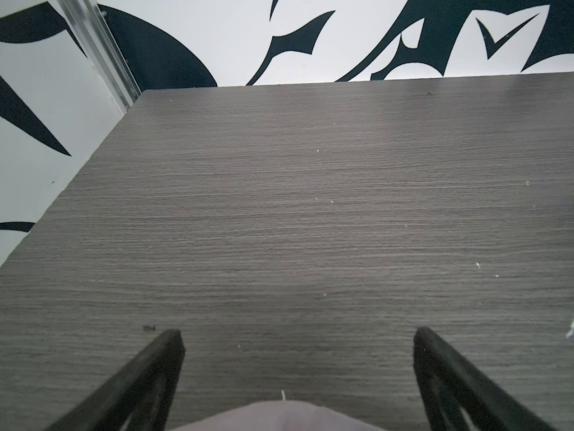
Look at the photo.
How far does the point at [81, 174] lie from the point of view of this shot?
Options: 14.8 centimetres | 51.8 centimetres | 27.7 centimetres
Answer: 27.7 centimetres
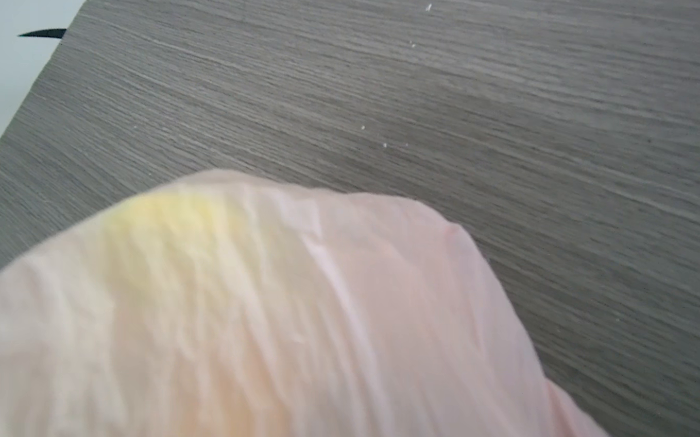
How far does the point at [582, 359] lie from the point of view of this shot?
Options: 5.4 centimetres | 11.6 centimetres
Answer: 11.6 centimetres
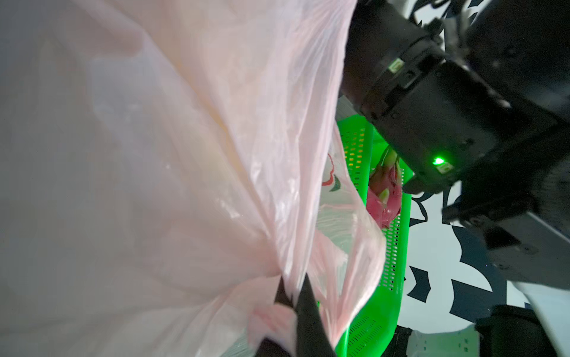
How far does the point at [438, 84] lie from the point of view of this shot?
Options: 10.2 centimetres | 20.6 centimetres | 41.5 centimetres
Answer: 10.2 centimetres
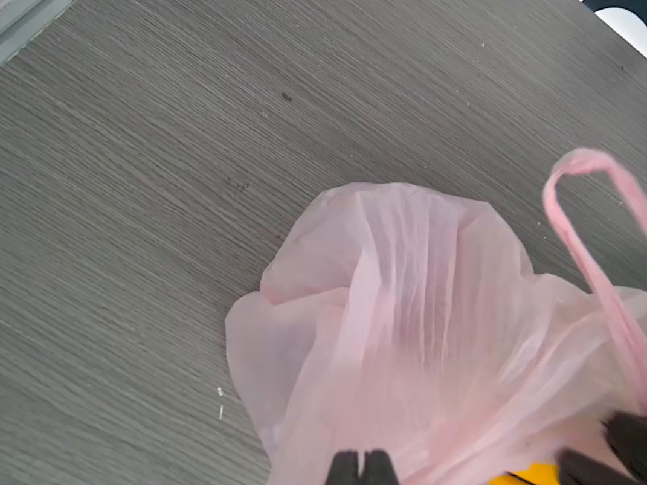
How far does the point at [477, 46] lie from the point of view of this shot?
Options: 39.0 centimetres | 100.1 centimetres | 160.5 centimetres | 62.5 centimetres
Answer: 39.0 centimetres
